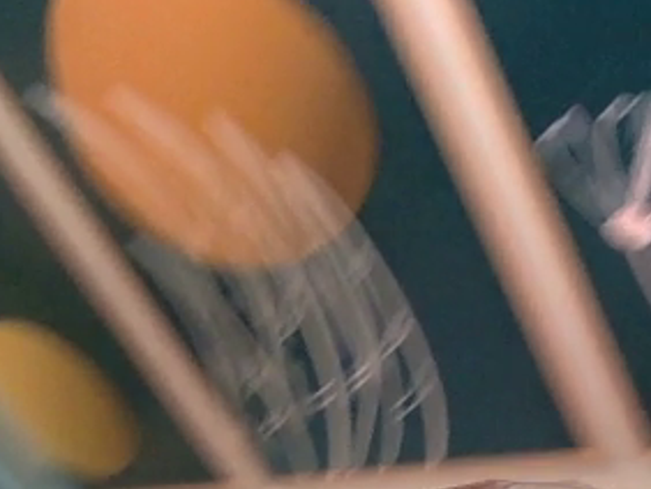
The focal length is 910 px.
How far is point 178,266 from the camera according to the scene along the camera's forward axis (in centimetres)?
70.1

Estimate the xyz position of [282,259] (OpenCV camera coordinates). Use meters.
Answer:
(-0.028, 0.011, 0.651)

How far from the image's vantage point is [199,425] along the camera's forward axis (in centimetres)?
79.7

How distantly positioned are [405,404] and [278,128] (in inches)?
8.76

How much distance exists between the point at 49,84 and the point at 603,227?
0.38 meters

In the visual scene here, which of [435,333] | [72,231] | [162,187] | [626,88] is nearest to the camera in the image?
[626,88]

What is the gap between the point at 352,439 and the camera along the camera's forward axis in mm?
718

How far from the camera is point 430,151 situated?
54.9cm

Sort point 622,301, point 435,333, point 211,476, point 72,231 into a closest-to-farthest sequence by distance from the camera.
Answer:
1. point 622,301
2. point 435,333
3. point 72,231
4. point 211,476

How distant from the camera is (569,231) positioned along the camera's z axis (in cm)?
53.2

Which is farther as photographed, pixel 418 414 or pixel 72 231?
pixel 72 231

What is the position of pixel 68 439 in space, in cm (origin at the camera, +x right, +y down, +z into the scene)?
(-24.2, 18.7, 90.4)

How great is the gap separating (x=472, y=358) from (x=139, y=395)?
1.077 ft

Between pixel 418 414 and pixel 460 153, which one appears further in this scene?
pixel 418 414

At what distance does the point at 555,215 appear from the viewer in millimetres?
531

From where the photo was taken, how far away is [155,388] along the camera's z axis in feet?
2.61

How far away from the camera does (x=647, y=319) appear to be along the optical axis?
1.753 feet

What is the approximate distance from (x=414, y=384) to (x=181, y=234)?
0.650 feet

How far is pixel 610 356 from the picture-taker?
56.1 centimetres

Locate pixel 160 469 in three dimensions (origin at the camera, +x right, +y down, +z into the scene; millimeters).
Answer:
(-151, 209, 862)

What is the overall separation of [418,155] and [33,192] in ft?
1.06

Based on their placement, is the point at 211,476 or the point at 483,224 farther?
the point at 211,476

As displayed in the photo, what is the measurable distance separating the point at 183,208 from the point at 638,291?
32.1cm
